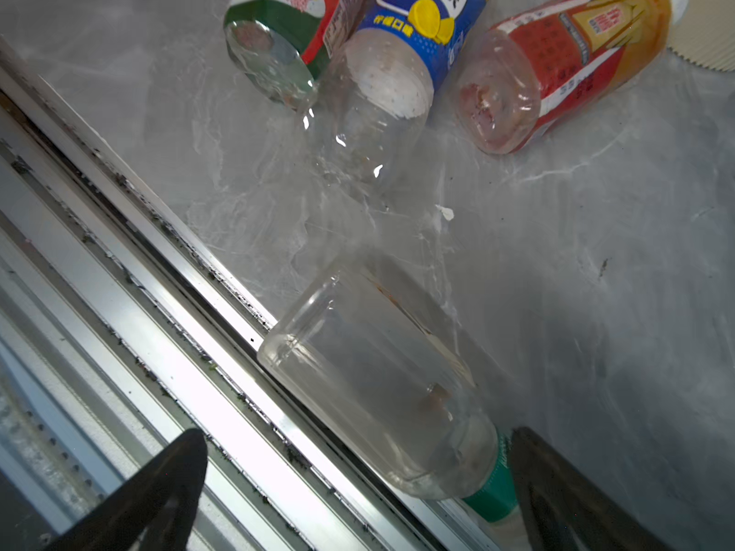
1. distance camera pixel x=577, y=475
0.075 m
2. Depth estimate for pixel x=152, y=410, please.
0.185 m
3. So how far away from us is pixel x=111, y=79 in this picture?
0.204 m
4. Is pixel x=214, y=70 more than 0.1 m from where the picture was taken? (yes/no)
yes
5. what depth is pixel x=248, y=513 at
0.181 m
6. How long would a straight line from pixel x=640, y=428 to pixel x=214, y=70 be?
0.348 m
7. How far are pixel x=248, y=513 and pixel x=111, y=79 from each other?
0.280 m
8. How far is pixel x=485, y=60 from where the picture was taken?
0.163 m
